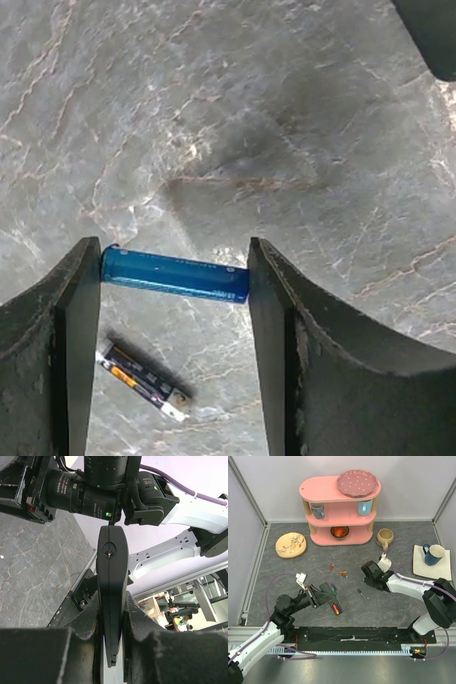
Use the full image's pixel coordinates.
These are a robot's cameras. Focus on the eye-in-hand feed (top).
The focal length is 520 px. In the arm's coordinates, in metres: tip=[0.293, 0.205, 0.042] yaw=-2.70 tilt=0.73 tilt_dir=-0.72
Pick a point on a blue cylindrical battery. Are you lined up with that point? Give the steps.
Blue cylindrical battery: at (175, 276)
Spot straight below the gripper: (177, 252)
Offset right in the picture ~ 0.000 m
Offset up in the picture ~ -0.007 m
Picture right, in the arm's axes = (cos(yaw), sin(yaw)) = (cos(-2.70), sin(-2.70)) = (-0.904, -0.427)
Picture up, in the arm's axes = (-sin(yaw), cos(yaw)) = (0.427, -0.904)
Move = offset right * picture right + offset up * picture up = 0.000 * (-0.904, -0.427) + (-0.007) * (0.427, -0.904) = (-0.003, 0.006) m
New position = tip + move = (0.293, 0.205) + (-0.003, 0.006) = (0.290, 0.211) m
Distance to move = sqrt((-0.003)**2 + 0.006**2) = 0.007 m
Lined up (within 0.02 m)? 0.007 < 0.02, so yes
